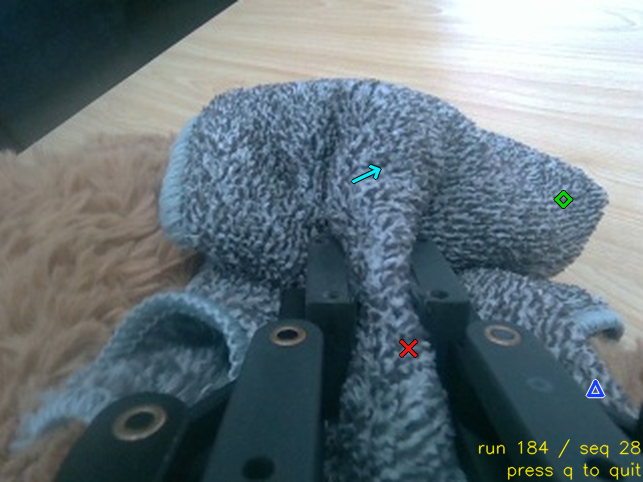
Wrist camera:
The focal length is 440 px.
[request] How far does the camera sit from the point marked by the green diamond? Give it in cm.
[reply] 11.1 centimetres.
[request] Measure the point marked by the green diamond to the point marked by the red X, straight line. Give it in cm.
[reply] 6.6 centimetres.
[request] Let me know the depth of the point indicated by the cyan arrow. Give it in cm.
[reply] 9.3 centimetres.
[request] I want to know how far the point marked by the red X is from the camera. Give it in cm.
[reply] 7.4 centimetres.
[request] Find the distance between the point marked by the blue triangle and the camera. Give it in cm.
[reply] 8.1 centimetres.
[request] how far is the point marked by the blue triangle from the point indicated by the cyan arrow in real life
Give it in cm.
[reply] 6.0 centimetres.
